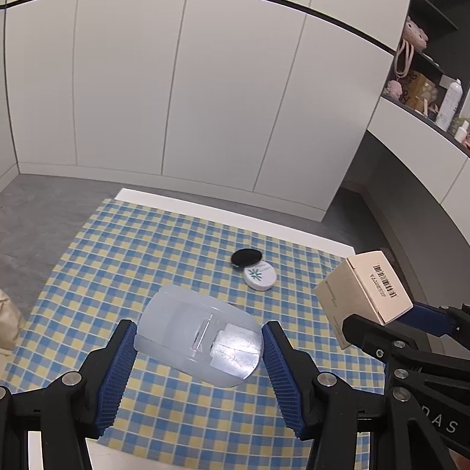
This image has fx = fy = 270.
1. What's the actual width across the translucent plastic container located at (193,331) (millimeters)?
Something like 35 mm.
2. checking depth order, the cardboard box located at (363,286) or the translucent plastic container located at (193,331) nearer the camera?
The nearer one is the translucent plastic container.
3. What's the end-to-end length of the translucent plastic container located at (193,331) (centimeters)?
around 6 cm
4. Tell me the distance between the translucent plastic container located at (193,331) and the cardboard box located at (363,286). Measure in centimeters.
11 cm
